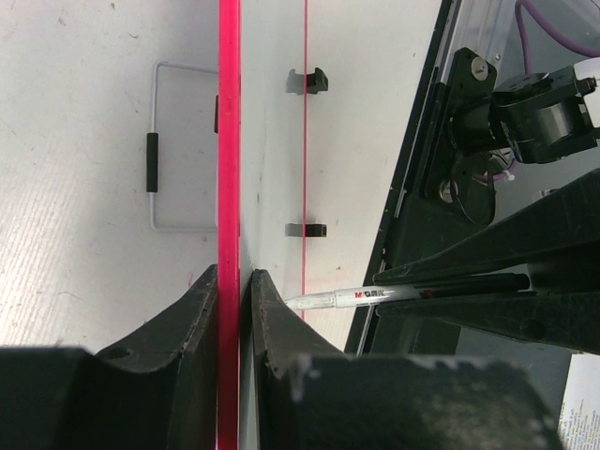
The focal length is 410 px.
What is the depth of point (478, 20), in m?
0.519
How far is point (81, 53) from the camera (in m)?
0.340
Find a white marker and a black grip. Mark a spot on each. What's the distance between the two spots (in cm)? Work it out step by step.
White marker: at (368, 295), depth ~ 21.4 cm
Black grip: at (150, 135), depth ~ 36.3 cm
Gap across the image ~ 19.4 cm
Depth gap = 36.3 - 21.4 = 14.9 cm
Distance = sqrt(gap across the image**2 + depth gap**2) = sqrt(19.4**2 + 14.9**2) = 24.5 cm
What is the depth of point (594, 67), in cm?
36.0
